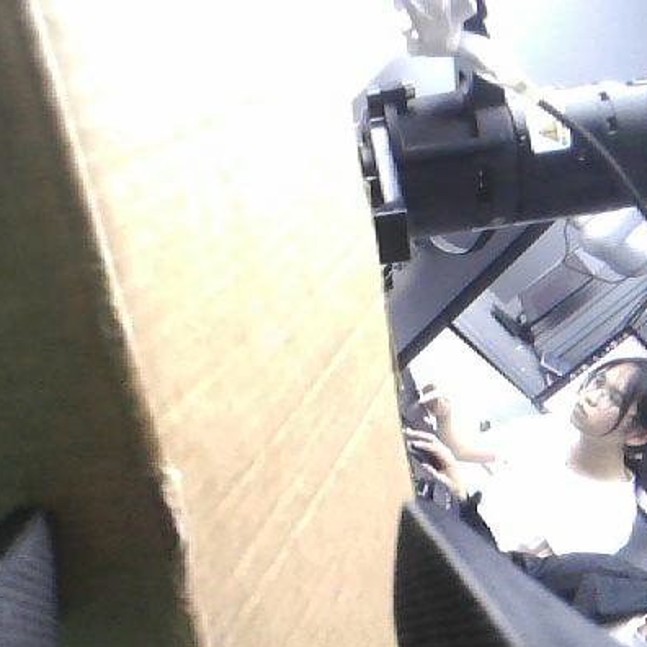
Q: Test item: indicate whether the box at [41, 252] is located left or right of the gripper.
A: Going by the photo, left.
